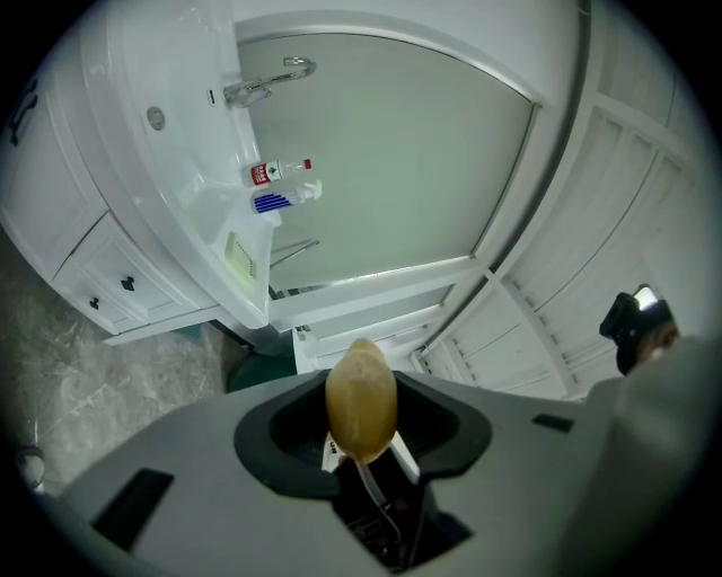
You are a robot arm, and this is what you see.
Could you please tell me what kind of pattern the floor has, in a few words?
Grey marbled pattern
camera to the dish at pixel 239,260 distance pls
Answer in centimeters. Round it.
35
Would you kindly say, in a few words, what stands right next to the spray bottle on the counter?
A bottle with a red cap
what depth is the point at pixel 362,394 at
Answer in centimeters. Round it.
7
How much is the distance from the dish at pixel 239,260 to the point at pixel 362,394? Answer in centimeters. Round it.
41
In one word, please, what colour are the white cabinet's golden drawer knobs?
Black
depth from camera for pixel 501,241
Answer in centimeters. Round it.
128
